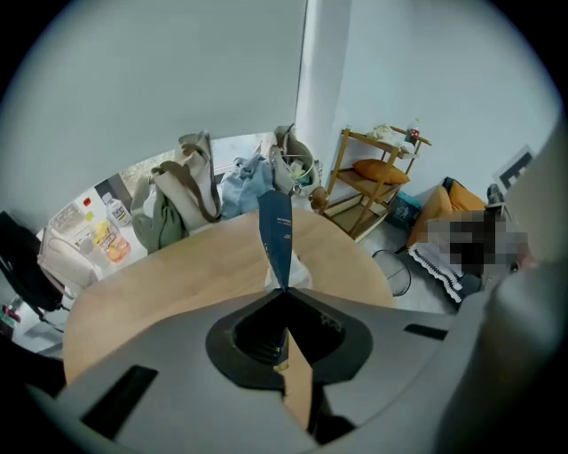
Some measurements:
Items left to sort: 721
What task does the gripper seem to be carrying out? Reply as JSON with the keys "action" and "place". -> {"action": "handling a thin dark blue item", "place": "above a round table"}
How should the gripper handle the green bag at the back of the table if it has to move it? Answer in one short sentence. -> Grip it by a handle or a fold of fabric and lift it slowly so nothing falls out.
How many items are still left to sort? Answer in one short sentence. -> There are 721 items left to sort.
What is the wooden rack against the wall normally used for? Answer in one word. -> Storage
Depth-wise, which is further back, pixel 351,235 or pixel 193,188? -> Pixel 351,235.
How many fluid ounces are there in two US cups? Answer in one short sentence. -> Two US cups hold 16 US fluid ounces.
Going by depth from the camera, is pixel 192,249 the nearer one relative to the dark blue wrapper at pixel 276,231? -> No.
